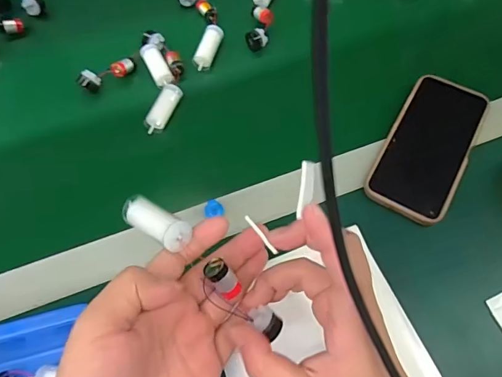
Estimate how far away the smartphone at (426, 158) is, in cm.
43.2
